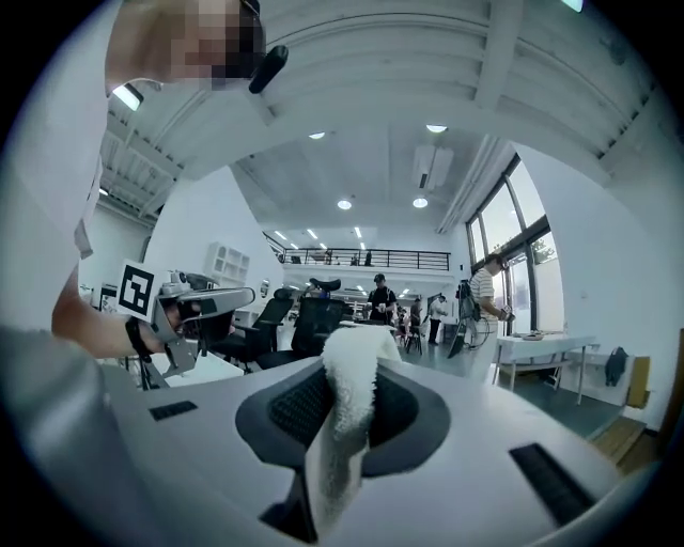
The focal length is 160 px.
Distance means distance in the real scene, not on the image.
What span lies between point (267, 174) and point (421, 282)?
342.39 inches

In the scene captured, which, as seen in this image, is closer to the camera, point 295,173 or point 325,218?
point 295,173

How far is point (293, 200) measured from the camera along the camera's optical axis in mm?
7912

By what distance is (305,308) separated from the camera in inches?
74.06

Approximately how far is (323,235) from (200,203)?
6.173 meters

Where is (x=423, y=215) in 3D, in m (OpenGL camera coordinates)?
(3.930, 2.857, -7.345)

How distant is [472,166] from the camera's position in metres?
3.572

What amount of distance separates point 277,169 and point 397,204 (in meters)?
5.657

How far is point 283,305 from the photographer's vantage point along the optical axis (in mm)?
1894

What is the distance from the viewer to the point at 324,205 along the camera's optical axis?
8.046 meters

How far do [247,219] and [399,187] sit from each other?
5957mm

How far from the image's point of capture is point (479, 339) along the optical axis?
135.9 centimetres

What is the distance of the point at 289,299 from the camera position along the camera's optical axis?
1911mm

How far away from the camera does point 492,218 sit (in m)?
4.022

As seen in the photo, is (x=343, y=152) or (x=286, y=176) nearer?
(x=343, y=152)

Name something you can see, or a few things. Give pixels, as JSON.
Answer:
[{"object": "cloth", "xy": [347, 401]}]

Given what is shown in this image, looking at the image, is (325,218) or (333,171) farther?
(325,218)

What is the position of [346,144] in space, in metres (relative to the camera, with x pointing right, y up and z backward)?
(0.066, 4.371, -4.679)
